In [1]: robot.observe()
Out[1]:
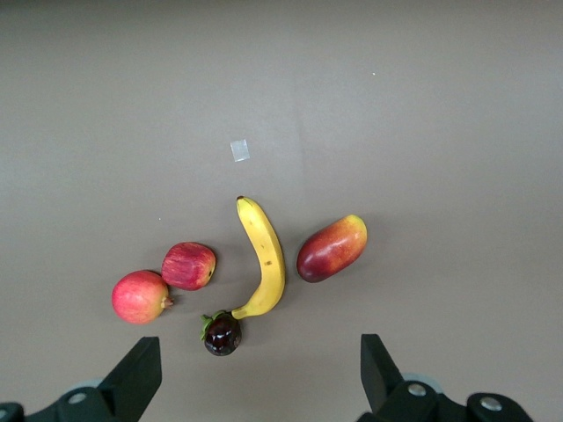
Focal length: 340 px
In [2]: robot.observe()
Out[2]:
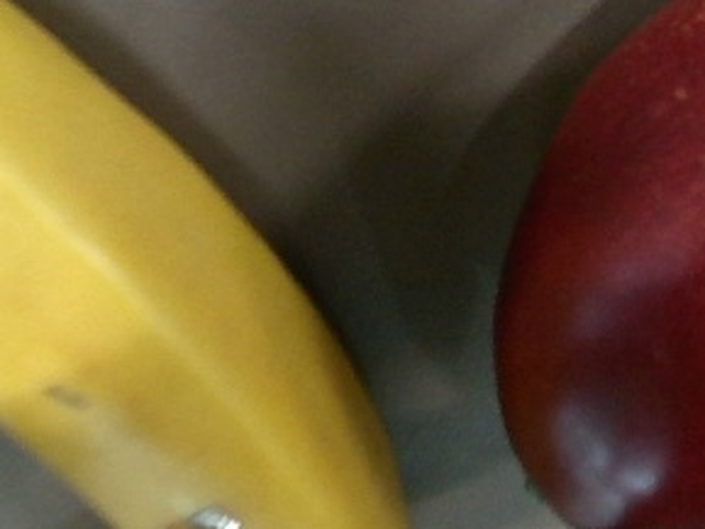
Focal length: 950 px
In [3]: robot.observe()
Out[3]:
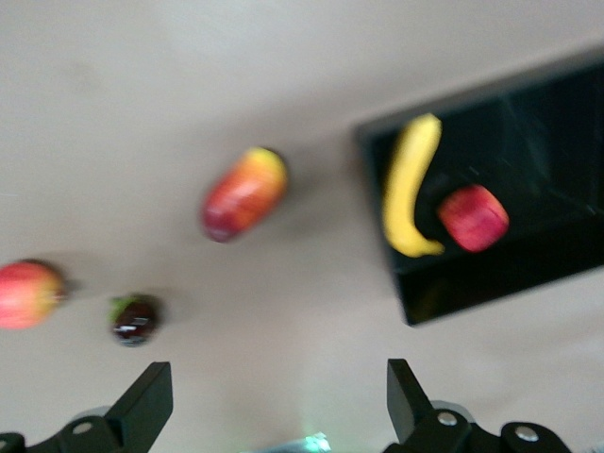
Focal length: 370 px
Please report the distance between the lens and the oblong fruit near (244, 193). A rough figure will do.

40 cm.

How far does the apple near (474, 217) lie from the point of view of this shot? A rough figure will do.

45 cm.

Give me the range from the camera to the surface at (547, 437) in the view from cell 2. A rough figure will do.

12 cm.

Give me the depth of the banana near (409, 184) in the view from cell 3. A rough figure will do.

43 cm.

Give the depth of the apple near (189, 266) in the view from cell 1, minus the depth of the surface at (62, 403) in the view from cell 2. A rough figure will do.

37 cm.

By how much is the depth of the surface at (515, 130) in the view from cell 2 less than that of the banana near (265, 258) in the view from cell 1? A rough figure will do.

36 cm.

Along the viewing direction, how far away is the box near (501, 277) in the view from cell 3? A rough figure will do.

46 cm.

